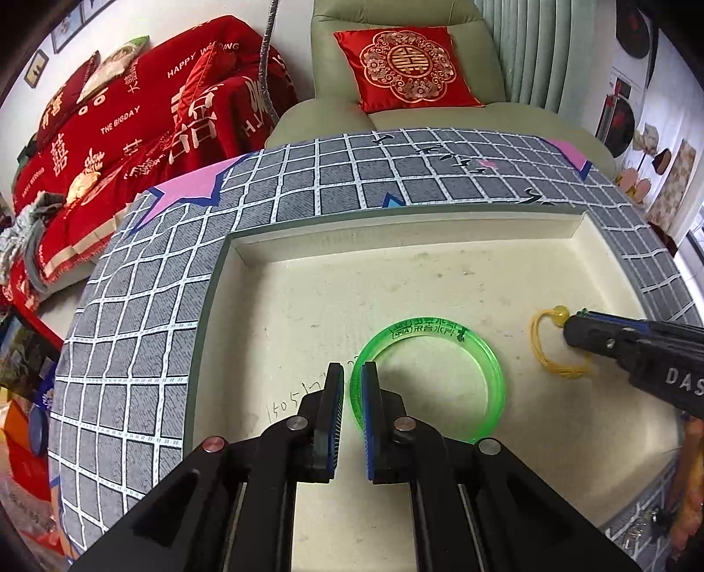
How far from the pale green armchair at <440, 119> is the grey cloth at <132, 308> in inches?
31 in

Order the pale green armchair at <440, 119> and the grey cloth at <132, 308> by distance to the camera: which is closest?
the grey cloth

Depth of the shallow cream tray at <308, 281> from the viewer in inches?
7 in

What depth does the camera see the spot at <167, 443> at in inches?
5 in

Tell me the distance between the camera and the spot at <439, 306>. Answer in inches.
6 in

The spot at <439, 455>: less than 1 in from camera? (Y/N)
N

Along the viewing direction, how far away is the spot at <511, 255> in inches?
7 in

What's the range from the camera to the spot at <252, 186> in inches?
10 in

